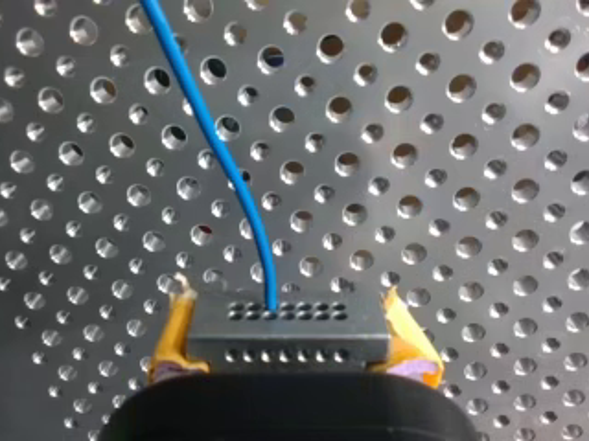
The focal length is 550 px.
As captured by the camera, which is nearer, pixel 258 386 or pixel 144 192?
pixel 258 386

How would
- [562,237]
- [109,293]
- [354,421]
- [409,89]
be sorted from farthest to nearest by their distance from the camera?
[109,293], [562,237], [409,89], [354,421]

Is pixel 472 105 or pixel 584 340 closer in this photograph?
pixel 472 105

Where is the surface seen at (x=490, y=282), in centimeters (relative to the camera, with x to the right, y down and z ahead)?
(7.6, 2.4, 21.8)

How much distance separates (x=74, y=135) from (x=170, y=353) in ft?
0.396

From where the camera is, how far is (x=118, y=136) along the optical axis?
0.203 m

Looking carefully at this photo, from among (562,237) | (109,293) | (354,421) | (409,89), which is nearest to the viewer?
(354,421)

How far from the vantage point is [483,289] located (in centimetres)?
22.0

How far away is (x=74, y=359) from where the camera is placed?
249 mm

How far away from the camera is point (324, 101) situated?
0.191 meters

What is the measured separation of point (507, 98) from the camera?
18.8 cm

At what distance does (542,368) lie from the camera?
9.25 inches

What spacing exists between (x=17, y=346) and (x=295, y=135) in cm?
16.1

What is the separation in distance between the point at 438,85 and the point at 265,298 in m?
0.107

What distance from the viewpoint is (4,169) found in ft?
0.688

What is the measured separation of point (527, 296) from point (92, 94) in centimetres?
18.0

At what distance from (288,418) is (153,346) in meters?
0.179

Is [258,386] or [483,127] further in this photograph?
[483,127]

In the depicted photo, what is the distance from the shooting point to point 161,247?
22.3cm

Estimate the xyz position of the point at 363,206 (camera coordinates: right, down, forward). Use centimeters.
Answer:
(2.6, -0.5, 20.8)

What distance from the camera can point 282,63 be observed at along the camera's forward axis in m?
0.188

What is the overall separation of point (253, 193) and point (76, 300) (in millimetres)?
94

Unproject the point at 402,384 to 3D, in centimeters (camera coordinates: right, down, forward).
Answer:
(1.6, 2.5, 8.4)
